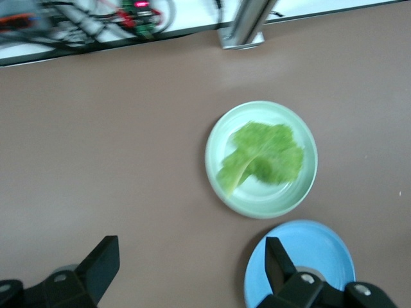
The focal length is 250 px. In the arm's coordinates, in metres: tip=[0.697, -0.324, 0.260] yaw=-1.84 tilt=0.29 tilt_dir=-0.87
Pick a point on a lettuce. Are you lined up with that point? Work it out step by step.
Lettuce: pixel (263, 154)
Going straight down, the gripper lands at: (176, 217)
Gap right in the picture ≈ 0.147 m
Gap up in the picture ≈ 0.103 m
Picture right, in the arm's axes = (cos(yaw), sin(yaw)) = (cos(-1.84), sin(-1.84)) = (-0.266, -0.964)
Picture up, in the arm's axes = (-sin(yaw), cos(yaw)) = (0.964, -0.266)
Move = gap right · picture right + gap up · picture up = 0.147 · (-0.266, -0.964) + 0.103 · (0.964, -0.266) = (0.060, -0.169) m
Goal = tip + move = (0.697, -0.324) + (0.060, -0.169) = (0.757, -0.493) m
Length of the move = √(0.060² + (-0.169)²) = 0.179 m
Lined up (within 0.02 m)? 0.179 ≥ 0.02, so no
